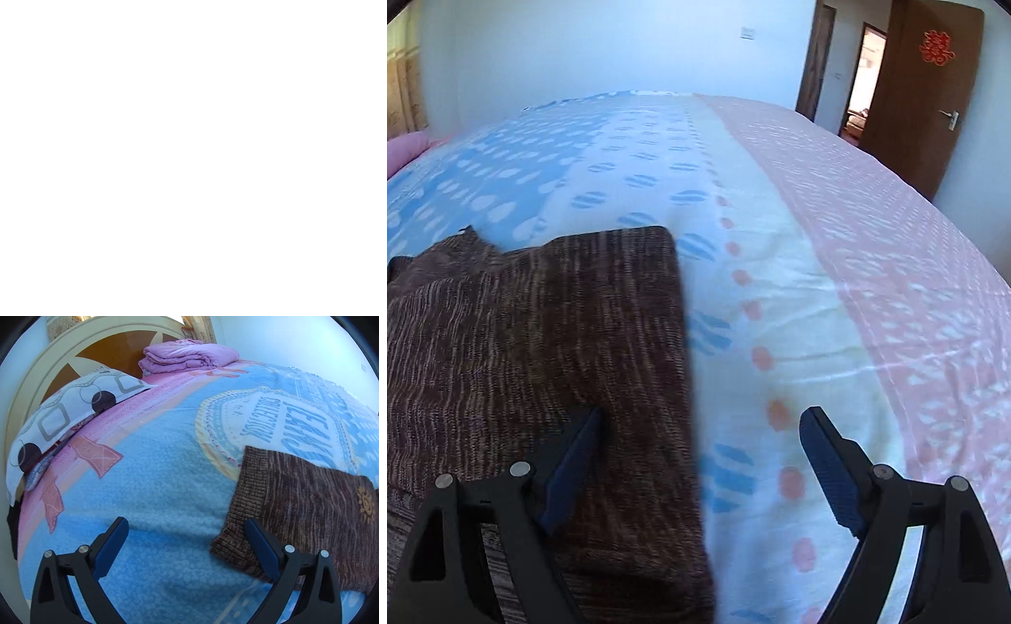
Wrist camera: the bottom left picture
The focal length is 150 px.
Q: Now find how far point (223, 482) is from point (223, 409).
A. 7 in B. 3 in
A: A.
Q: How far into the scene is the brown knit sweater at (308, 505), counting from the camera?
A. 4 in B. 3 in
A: A.
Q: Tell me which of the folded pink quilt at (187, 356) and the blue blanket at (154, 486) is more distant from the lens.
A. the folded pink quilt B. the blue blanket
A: A.
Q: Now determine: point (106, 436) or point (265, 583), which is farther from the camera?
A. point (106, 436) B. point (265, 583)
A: A.
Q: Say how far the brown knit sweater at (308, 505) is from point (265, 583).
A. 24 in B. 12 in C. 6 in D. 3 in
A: D.
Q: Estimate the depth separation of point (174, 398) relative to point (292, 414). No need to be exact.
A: 4 in
